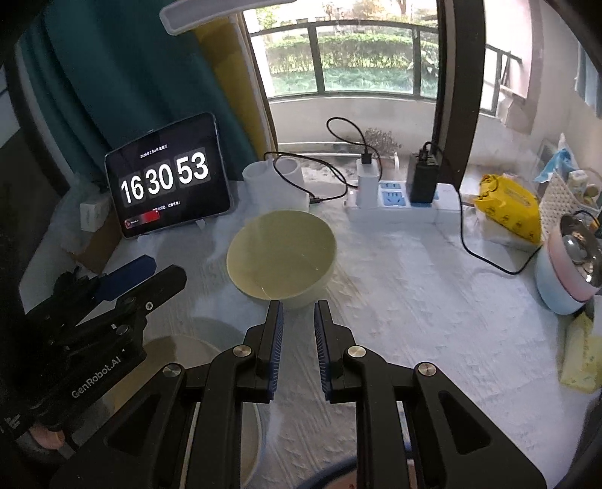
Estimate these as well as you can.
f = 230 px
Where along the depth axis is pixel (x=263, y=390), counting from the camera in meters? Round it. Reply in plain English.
0.06 metres from the camera.
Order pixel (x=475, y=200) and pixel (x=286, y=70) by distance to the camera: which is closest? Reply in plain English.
It looks like pixel (x=475, y=200) is nearer.
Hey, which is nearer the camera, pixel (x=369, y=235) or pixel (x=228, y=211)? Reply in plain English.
That's pixel (x=369, y=235).
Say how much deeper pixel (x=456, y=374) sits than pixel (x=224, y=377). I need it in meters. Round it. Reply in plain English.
Roughly 0.11 metres farther from the camera.
